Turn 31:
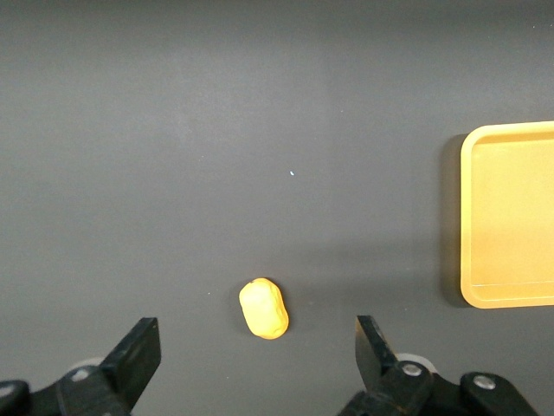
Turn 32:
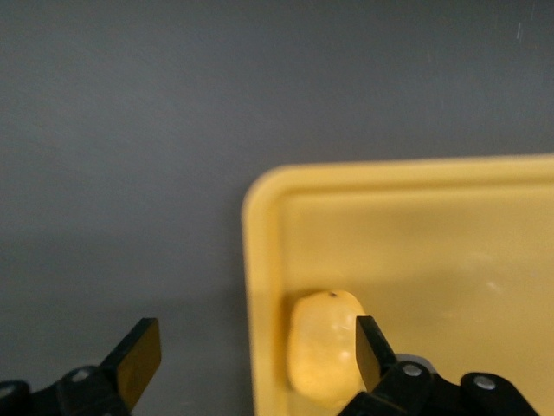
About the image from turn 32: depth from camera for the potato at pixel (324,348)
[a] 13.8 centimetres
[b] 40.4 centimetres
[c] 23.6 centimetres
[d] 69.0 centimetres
[c] 23.6 centimetres
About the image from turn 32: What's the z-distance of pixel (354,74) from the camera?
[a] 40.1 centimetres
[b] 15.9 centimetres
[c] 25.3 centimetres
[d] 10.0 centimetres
[c] 25.3 centimetres
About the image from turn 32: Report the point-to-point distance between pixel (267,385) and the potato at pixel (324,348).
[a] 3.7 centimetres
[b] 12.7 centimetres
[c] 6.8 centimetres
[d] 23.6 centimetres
[c] 6.8 centimetres
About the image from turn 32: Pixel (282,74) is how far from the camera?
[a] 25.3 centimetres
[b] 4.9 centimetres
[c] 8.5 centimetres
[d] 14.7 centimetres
[a] 25.3 centimetres
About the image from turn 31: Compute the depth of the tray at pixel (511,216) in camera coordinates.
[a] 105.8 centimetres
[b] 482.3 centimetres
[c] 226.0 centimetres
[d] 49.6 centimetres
[d] 49.6 centimetres
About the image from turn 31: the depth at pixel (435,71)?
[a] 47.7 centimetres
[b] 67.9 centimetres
[a] 47.7 centimetres
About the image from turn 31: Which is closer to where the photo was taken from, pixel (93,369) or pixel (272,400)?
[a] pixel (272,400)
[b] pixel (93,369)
[b] pixel (93,369)
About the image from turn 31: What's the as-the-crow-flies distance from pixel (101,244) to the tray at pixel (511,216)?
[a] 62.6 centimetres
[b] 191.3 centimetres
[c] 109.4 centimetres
[a] 62.6 centimetres
